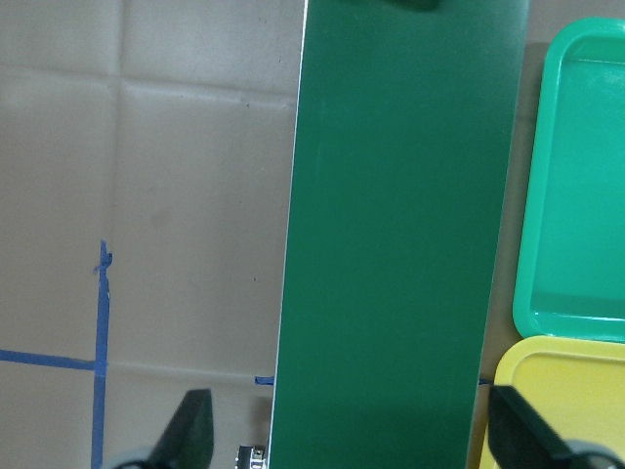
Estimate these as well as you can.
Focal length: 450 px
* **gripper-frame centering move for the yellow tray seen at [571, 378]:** 0.218 meters to the right, then 0.093 meters down.
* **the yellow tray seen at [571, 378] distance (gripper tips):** 0.334 meters.
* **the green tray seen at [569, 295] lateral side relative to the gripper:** Right.
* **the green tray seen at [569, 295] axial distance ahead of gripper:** 0.234 meters.
